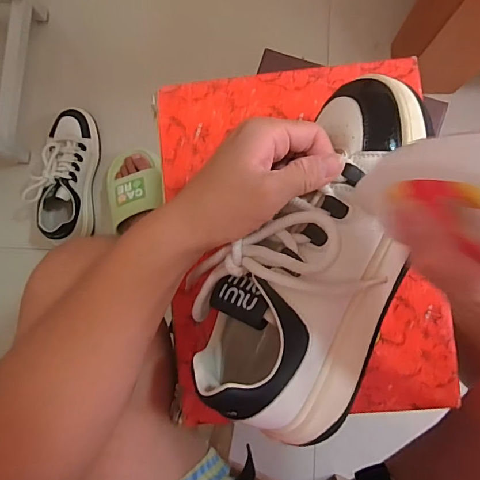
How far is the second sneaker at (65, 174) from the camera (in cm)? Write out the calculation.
Edges: (66, 108), (56, 241)
Actual size across the line of sight ≈ 23.9 cm
Size in pixels = √((66 − 56)² + (241 − 108)²) = 133 px
Focal length ≈ 410 px
Depth = focal length × actual size / size in pixels = 410 × 23.9 / 133 = 73.7 cm
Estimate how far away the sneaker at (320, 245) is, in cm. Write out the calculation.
Edges: (379, 74), (241, 421)
Actual size across the line of sight ≈ 23.8 cm
Size in pixels = √((379 − 241)² + (421 − 74)²) = 373 px
Depth = focal length × actual size / size in pixels = 410 × 23.8 / 373 = 26.2 cm
